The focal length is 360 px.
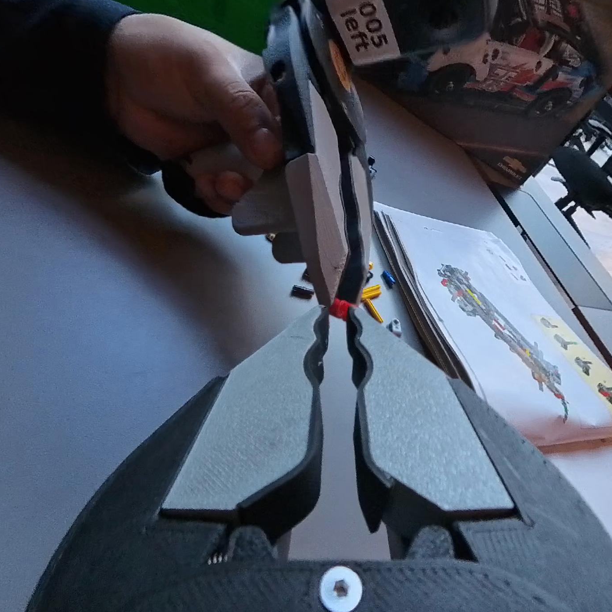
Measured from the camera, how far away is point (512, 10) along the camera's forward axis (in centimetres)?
50.0

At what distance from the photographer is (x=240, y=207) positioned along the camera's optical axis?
0.195m

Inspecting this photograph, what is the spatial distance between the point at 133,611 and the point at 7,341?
0.182m

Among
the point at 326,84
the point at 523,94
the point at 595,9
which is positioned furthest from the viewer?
the point at 523,94

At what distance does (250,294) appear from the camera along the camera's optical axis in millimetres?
252

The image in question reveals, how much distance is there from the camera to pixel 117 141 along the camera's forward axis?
259 millimetres

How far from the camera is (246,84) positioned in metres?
0.196

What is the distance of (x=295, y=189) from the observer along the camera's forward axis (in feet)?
0.534

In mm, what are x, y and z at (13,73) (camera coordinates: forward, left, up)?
(247, 170, 135)

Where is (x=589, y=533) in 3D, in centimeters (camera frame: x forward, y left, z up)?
(5.2, -4.8, -3.8)

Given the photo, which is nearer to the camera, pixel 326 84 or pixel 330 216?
pixel 330 216

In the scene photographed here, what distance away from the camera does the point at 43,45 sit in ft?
0.767

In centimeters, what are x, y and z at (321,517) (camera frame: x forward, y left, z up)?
(17.2, -0.9, -10.9)

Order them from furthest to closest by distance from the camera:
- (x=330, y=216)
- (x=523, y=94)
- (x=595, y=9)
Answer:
(x=523, y=94)
(x=595, y=9)
(x=330, y=216)

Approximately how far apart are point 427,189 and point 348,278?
1.129ft

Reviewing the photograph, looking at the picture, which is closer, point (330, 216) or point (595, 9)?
point (330, 216)

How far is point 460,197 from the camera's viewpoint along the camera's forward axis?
19.15 inches

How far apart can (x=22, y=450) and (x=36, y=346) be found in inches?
2.04

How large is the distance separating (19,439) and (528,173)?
0.711 metres

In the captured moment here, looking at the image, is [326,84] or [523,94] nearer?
[326,84]

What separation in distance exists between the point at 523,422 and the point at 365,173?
0.196 m

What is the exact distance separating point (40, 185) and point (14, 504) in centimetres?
19.4

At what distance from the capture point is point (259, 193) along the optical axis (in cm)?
19.1
